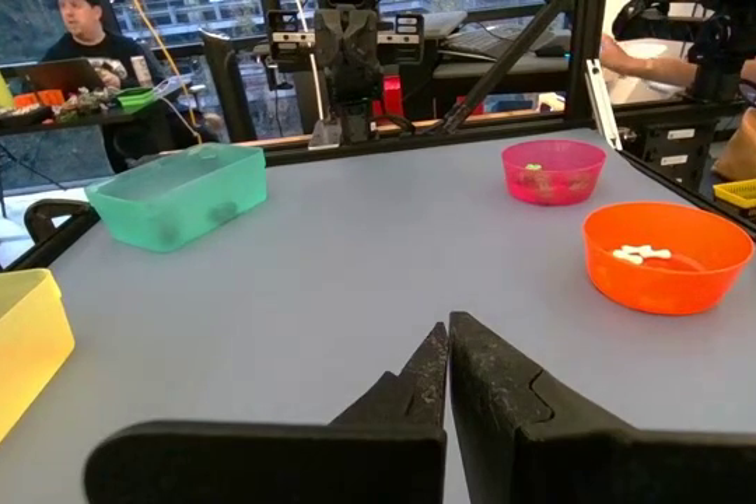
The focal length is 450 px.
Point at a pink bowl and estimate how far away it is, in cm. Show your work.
Pixel: (555, 185)
Edge pixels: (504, 172), (601, 172)
Size in the image = 601 - 504 = 97 px
True size ≈ 10.5 cm
Distance = focal length × true size / size in the image = 450 × 10.5 / 97 = 48.7 cm
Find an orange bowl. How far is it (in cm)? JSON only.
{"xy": [669, 286], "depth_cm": 32.0}
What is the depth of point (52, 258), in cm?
51.6
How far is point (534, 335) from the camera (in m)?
0.334
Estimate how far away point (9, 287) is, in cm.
35.6
